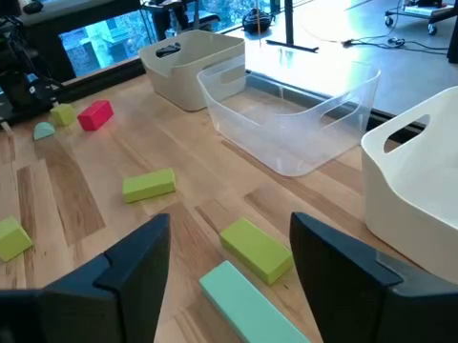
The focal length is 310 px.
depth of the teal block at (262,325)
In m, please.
0.206
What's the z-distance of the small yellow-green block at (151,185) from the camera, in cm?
35.7
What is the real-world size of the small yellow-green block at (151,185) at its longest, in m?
0.061
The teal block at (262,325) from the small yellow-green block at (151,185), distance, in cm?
20.2
